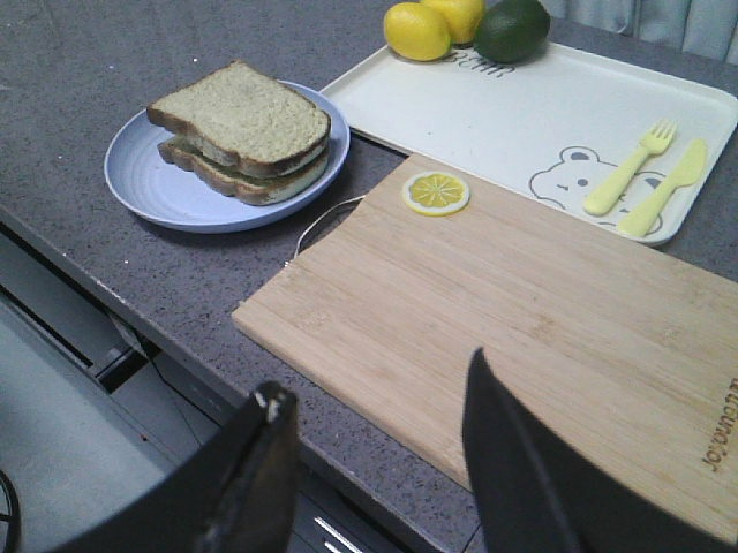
### Give the pixel coordinates of a cutting board.
[519, 312]

### Find the tray and give the pixel.
[496, 110]

